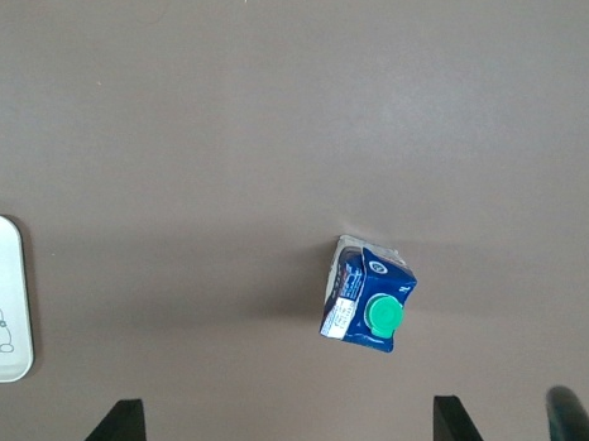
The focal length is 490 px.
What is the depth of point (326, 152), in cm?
60.3
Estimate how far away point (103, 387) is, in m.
0.652
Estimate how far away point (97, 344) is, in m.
0.643
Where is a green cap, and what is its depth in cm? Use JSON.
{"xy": [384, 310], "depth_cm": 41.9}
